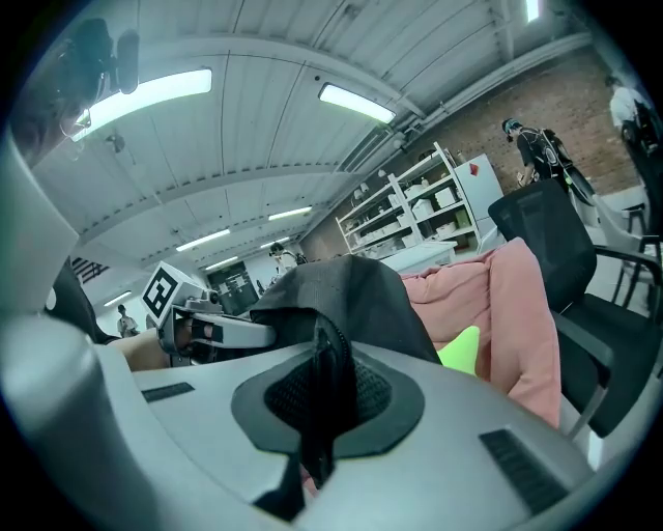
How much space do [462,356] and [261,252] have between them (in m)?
5.88

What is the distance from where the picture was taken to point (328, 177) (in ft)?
12.23

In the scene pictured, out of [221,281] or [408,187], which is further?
[221,281]

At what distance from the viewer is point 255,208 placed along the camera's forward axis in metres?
3.69

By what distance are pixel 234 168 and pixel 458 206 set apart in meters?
3.90

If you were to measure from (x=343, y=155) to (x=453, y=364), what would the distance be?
3.85m

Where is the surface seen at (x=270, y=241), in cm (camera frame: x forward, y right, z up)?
(526.3, -219.4, 87.4)

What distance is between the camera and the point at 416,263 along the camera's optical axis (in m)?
1.00

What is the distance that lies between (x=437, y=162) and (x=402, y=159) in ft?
3.03

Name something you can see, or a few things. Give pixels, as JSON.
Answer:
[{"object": "fabric", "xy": [320, 399]}, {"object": "backpack", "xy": [348, 297]}]

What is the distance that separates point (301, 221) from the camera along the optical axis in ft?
17.93

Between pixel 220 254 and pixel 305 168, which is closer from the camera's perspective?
pixel 305 168

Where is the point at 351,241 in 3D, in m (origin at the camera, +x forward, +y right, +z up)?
(4.496, 0.546, 0.722)

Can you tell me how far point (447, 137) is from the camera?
81.63 inches

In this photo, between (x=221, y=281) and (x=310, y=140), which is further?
(x=221, y=281)

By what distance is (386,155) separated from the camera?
3063 millimetres

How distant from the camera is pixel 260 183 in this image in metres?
2.79

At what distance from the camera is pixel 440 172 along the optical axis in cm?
244.9
